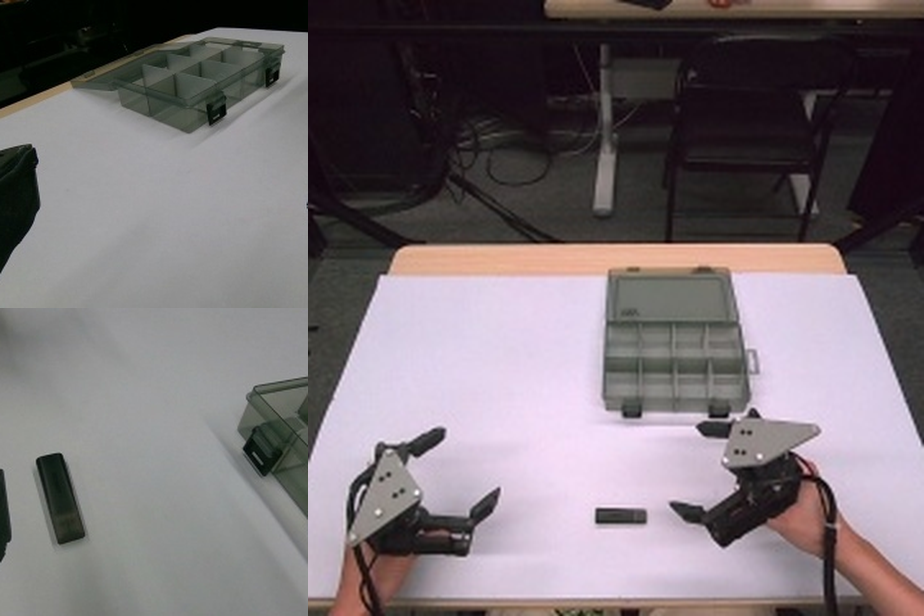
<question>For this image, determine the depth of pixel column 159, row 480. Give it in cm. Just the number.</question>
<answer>21.7</answer>
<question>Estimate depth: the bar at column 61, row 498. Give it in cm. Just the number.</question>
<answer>18.8</answer>
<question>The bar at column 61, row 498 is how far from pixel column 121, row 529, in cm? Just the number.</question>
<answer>4.1</answer>
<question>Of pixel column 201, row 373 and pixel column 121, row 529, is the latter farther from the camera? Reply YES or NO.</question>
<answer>NO</answer>
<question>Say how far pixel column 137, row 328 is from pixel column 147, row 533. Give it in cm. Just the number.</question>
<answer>25.3</answer>
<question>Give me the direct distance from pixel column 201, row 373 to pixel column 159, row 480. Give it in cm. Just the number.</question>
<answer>14.1</answer>
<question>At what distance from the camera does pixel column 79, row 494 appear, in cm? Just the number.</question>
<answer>20.0</answer>
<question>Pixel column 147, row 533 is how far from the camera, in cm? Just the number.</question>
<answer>18.9</answer>
